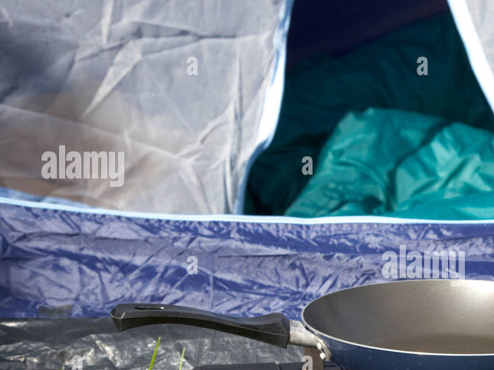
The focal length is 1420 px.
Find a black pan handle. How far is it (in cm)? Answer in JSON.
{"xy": [203, 319], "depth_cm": 99.9}
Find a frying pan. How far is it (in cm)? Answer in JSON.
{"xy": [423, 335], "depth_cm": 107.5}
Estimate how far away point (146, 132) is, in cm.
132.3
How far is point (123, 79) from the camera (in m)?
1.312
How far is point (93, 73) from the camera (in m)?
1.305
